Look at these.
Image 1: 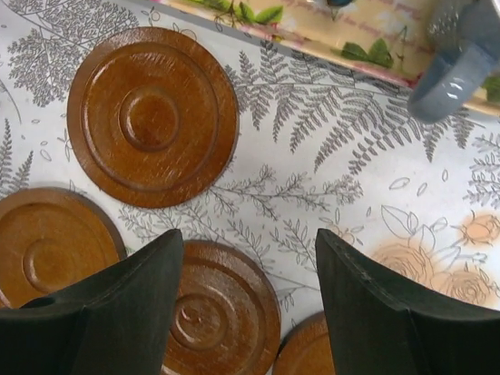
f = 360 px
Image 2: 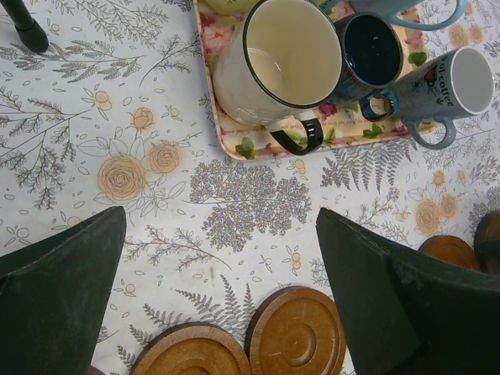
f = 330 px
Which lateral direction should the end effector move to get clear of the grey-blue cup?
left
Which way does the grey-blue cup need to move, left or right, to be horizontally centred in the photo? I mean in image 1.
left
